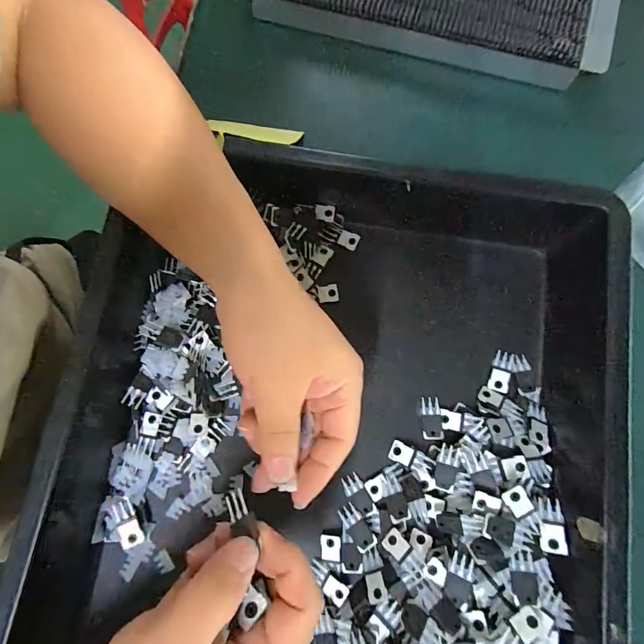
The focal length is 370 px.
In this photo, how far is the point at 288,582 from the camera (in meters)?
0.183

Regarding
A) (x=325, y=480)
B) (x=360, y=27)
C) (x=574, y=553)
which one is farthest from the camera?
(x=360, y=27)

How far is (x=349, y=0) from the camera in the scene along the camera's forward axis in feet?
1.173

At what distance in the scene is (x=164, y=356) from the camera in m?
0.296

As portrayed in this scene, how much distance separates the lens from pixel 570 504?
26.2 centimetres

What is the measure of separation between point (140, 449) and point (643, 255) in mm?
466

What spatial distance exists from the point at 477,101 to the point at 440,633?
478 mm

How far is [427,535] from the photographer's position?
0.914 ft

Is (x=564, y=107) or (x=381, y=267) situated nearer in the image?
(x=381, y=267)

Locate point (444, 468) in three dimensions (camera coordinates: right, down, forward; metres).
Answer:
(0.093, 0.111, 0.279)

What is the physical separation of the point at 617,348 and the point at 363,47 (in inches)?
14.69

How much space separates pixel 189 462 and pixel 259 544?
0.132 metres

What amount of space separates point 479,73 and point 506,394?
1.070 ft

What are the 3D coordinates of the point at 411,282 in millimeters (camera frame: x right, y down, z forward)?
(81, -36, 334)

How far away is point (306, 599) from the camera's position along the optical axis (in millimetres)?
178

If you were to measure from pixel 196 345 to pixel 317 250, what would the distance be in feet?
0.427

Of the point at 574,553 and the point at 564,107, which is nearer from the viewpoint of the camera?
the point at 574,553

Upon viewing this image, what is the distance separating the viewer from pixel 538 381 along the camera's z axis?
11.99 inches

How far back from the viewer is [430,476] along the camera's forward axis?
0.940 ft

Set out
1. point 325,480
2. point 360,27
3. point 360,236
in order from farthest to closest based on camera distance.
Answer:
point 360,27 → point 360,236 → point 325,480

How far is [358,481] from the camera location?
0.296m

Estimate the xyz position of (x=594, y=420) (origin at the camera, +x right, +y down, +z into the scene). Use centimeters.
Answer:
(20.4, 7.4, 27.6)
